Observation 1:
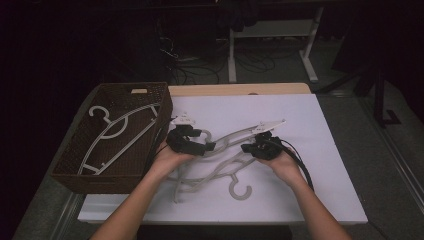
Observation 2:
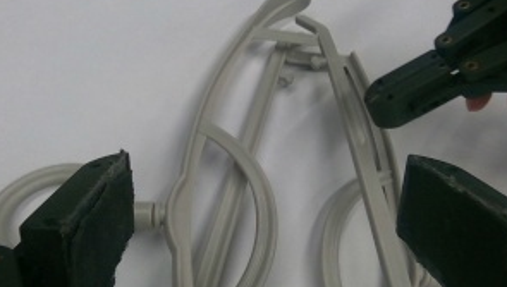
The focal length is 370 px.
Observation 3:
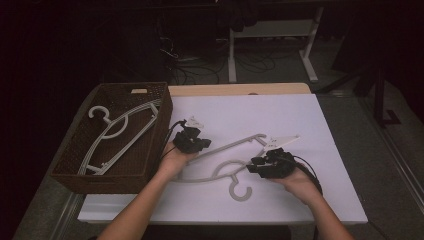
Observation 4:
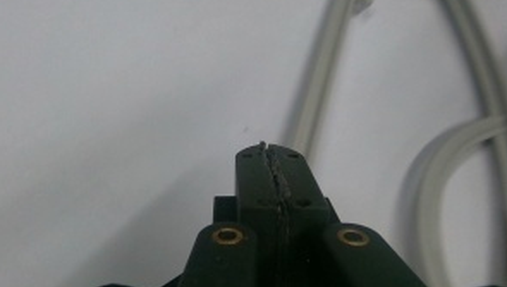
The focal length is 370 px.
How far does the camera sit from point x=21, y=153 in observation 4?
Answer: 156 mm
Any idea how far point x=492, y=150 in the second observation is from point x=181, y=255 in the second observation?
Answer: 239 mm
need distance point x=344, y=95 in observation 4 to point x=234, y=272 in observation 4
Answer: 147 mm
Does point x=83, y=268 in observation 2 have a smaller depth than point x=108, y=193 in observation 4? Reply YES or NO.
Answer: YES
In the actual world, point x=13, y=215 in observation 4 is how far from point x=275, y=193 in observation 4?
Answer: 117 mm
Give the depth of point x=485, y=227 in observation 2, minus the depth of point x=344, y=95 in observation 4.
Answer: -120 mm
